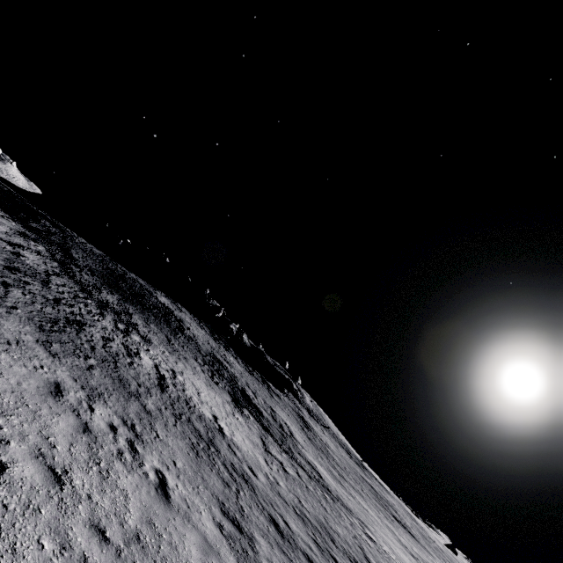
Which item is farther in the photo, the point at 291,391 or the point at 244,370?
the point at 291,391

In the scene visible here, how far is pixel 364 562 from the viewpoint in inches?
575

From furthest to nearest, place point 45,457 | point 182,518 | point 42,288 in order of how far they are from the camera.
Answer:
point 42,288 > point 182,518 > point 45,457

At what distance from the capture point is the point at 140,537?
5.34m

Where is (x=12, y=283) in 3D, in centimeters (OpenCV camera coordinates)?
(-1216, 10, 1273)

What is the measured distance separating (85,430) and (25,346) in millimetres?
3811

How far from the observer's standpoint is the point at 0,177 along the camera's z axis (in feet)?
195

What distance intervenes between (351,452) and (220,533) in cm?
6755

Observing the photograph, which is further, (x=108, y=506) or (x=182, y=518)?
(x=182, y=518)

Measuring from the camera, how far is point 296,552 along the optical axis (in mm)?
9984

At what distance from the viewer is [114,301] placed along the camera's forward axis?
26.2 metres

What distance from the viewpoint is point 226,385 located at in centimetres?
2956

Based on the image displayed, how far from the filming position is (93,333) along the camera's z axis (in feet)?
47.8

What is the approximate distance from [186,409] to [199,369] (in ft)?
40.6

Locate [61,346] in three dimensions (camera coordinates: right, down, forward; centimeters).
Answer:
(-831, 244, 1061)

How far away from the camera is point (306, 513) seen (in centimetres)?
1484

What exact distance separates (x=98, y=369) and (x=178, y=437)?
419 cm

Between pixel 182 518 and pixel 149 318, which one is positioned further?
pixel 149 318

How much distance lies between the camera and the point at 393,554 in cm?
2130

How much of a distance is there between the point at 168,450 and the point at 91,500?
4675mm

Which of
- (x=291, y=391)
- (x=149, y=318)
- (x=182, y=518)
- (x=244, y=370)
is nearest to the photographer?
(x=182, y=518)

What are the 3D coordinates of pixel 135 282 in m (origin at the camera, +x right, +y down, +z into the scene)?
(-21.12, 0.19, 40.84)

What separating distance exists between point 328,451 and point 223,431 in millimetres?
33329
